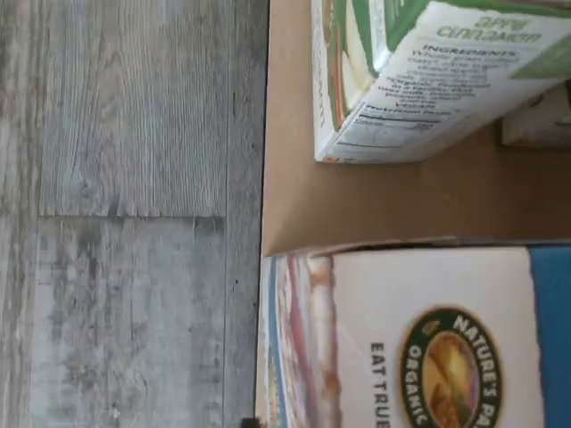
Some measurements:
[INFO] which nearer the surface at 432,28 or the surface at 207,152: The surface at 432,28.
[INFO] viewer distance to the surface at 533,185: 323 mm.
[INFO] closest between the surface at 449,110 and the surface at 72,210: The surface at 449,110.
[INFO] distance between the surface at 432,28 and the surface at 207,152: 281 mm.
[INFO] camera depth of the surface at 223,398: 381 mm.
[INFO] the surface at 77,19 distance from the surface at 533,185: 337 mm.
